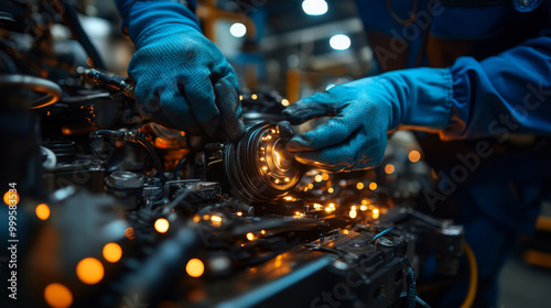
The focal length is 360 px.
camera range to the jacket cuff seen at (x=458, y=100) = 53.7cm.
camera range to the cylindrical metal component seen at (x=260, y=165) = 41.8cm.
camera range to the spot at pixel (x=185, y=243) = 26.6cm.
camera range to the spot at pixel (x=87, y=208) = 26.2cm.
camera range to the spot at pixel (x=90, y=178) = 34.0cm.
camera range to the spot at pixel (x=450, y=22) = 63.4cm.
